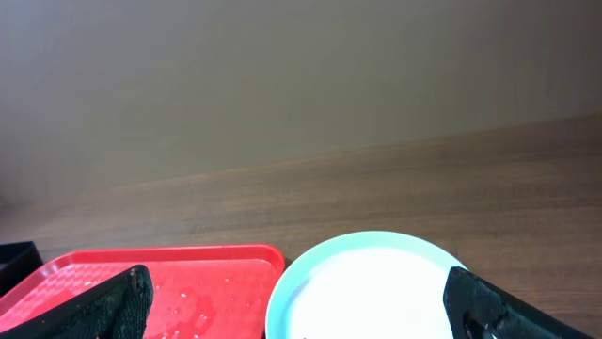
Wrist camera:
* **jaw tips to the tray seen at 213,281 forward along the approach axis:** 21.0 cm
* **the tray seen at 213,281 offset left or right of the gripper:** Left 10.5 cm
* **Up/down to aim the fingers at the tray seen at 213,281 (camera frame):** Down
